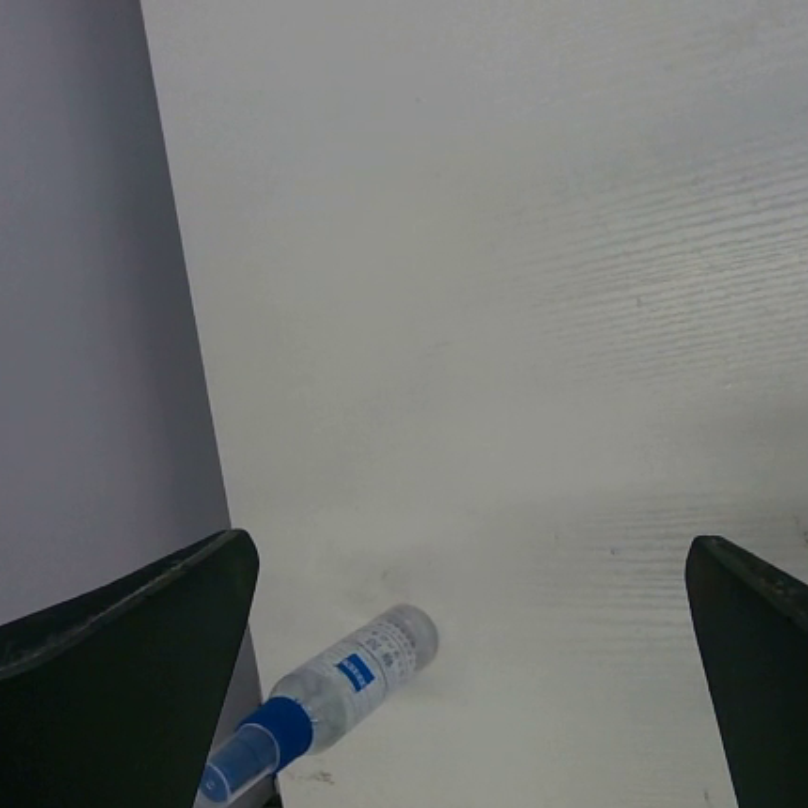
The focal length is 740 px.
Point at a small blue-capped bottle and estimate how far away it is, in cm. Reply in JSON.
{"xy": [327, 692], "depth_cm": 27.3}
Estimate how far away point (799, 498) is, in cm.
27.2
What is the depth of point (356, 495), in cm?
34.8
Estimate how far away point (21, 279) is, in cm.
32.3
